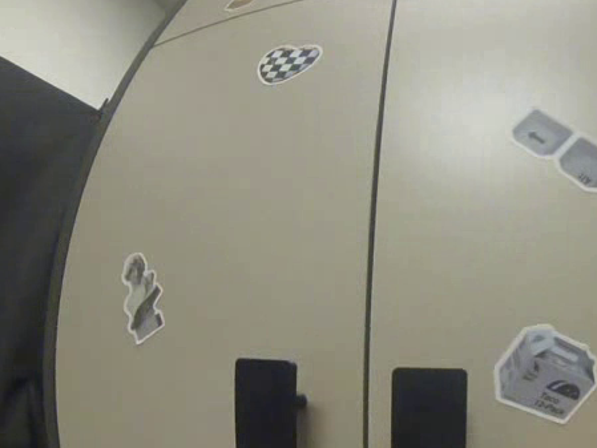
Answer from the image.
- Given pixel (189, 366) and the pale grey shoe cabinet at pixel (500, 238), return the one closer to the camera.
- the pale grey shoe cabinet at pixel (500, 238)
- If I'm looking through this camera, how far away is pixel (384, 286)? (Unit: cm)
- 18.6 centimeters
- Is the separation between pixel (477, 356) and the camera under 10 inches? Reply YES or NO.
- YES
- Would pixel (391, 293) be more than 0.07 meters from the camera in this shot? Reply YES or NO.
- YES
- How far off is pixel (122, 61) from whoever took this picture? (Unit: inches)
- 15.1 inches
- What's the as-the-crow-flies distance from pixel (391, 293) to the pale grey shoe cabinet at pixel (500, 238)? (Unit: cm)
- 5.6 centimeters
